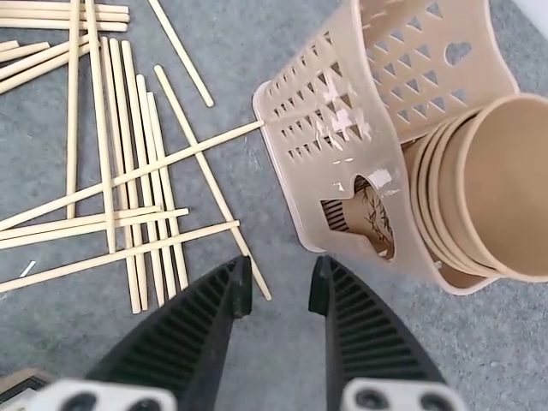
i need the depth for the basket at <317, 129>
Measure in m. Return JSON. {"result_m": 0.228}
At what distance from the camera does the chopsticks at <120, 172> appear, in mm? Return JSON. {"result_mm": 271}
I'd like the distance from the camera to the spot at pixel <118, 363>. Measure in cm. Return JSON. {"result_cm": 8.3}
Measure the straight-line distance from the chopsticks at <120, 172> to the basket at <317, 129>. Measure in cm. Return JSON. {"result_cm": 14.3}
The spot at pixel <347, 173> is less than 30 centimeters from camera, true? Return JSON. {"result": true}
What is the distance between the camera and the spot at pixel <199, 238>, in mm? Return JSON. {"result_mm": 293}
